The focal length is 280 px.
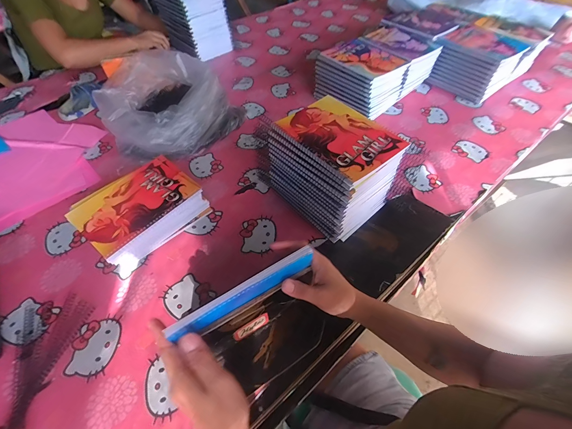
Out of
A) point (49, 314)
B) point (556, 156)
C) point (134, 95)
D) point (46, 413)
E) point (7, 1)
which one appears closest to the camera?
point (46, 413)

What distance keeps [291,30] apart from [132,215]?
1119mm

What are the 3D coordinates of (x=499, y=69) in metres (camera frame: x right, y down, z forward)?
(0.661, -0.447, 0.878)

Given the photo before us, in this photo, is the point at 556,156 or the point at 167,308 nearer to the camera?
the point at 167,308

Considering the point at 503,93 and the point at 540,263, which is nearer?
the point at 503,93

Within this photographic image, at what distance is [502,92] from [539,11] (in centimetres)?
119.4

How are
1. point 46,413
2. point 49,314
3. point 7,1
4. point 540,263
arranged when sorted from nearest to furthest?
point 46,413 < point 49,314 < point 7,1 < point 540,263

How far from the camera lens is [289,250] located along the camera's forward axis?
395 mm

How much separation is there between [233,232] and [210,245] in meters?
0.053

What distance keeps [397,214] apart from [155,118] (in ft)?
1.815

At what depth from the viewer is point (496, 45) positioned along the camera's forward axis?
895mm

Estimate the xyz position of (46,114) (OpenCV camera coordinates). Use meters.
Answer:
(-0.701, -0.291, 0.831)

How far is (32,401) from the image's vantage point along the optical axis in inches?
15.76

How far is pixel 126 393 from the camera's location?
1.339 ft

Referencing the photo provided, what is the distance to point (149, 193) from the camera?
55.3 centimetres

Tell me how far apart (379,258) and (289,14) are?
4.220 feet

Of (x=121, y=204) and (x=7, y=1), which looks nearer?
(x=121, y=204)

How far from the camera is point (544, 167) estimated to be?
178.3cm

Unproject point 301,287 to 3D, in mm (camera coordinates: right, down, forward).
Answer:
(21, 96, 373)

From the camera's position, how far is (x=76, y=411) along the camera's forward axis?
395 mm

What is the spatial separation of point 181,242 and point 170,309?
0.444 feet

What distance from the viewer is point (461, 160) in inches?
28.56

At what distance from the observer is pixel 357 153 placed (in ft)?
1.562
